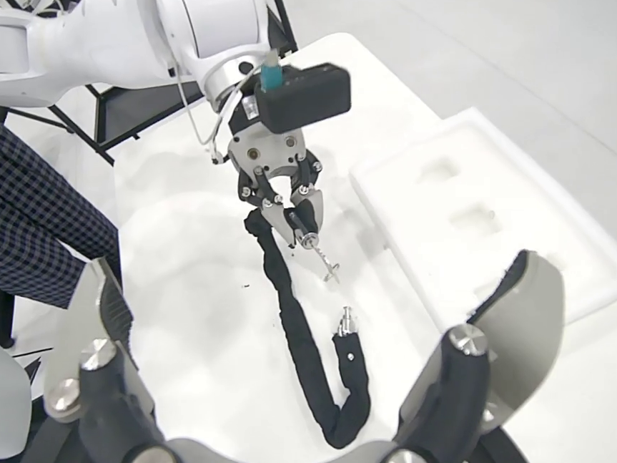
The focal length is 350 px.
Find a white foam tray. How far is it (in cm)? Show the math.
Position in the image: (454, 202)
Endpoints: (409, 279), (561, 188)
Size in pixels = √((561 − 409)² + (279 − 188)²) = 177 px
True size ≈ 21.2 cm
Distance from the camera = focal length × true size ÷ size in pixels = 350 × 21.2 ÷ 177 = 41.9 cm
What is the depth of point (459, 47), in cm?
146.9
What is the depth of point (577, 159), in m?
1.071
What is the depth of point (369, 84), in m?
0.638
